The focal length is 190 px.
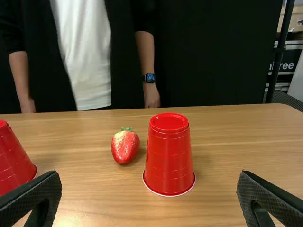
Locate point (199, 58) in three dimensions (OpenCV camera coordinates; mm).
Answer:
(193, -224, 746)

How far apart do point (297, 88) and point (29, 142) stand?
8.916ft

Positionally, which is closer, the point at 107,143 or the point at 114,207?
the point at 114,207

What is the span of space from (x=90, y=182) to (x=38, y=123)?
1.159 feet

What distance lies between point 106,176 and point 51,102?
1.518 feet

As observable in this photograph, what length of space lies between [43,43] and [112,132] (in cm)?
38.7

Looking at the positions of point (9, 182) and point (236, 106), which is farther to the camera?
point (236, 106)

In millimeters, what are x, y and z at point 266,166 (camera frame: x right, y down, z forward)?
(224, 104, 359)

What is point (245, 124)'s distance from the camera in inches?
20.26

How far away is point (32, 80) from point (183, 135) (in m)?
0.624

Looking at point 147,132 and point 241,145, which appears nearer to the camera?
point 241,145

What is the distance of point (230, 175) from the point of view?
34.0 centimetres

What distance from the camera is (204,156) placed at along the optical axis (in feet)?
1.299

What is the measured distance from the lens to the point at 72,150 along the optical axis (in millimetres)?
431

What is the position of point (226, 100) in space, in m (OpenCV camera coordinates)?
(0.342, -0.061, 0.845)

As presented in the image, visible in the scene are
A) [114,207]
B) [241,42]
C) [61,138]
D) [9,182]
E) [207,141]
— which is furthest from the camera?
[241,42]

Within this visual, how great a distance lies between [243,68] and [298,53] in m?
1.983

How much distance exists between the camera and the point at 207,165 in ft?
1.208

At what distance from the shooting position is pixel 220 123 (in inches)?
20.81

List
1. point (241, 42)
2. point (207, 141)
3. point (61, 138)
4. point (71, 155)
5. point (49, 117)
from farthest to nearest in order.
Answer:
point (241, 42) → point (49, 117) → point (61, 138) → point (207, 141) → point (71, 155)

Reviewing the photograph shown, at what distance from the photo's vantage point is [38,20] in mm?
566

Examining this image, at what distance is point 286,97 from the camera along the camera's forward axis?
197.2cm

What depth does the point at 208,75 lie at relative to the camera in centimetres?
78.1
